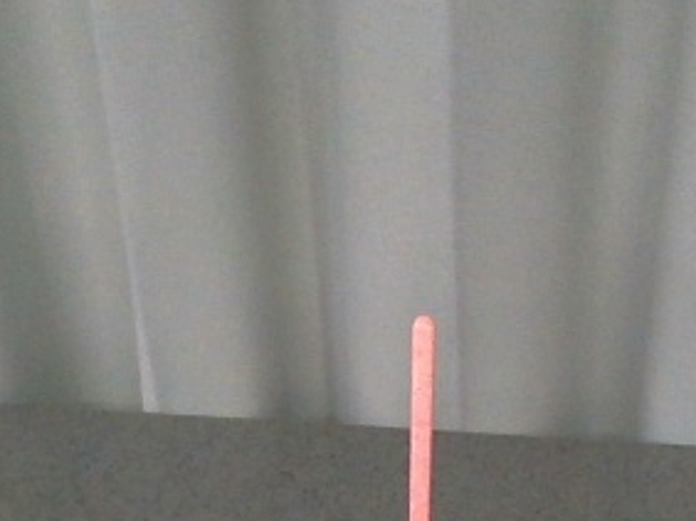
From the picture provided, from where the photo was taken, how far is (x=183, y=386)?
0.664 metres

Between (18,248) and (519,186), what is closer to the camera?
(519,186)

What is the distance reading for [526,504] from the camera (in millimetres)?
559

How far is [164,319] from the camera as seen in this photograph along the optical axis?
0.642m

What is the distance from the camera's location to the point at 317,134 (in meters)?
0.591

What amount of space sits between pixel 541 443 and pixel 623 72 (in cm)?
23.2

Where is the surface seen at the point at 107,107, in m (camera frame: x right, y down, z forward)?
(-0.135, -0.085, 0.578)

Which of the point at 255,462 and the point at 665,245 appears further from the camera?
the point at 255,462

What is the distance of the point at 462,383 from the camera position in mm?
619

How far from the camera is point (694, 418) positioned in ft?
1.991

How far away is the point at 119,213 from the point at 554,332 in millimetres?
282

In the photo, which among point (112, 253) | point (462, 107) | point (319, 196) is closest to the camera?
point (462, 107)

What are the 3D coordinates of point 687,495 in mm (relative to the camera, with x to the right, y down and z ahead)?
(201, 138, 560)

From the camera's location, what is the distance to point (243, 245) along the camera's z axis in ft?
2.016

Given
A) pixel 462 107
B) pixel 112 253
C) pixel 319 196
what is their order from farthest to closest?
pixel 112 253 > pixel 319 196 > pixel 462 107

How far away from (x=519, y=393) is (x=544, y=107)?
18.4 cm

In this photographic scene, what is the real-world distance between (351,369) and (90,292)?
18.6cm

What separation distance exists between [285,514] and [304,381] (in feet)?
0.422

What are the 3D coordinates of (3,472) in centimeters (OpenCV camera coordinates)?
(-21.6, 13.4, 61.6)

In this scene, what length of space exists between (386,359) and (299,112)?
16.1 centimetres

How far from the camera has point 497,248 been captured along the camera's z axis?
58.1 centimetres

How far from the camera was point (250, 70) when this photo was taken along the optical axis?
0.574 metres

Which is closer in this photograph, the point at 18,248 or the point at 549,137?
the point at 549,137
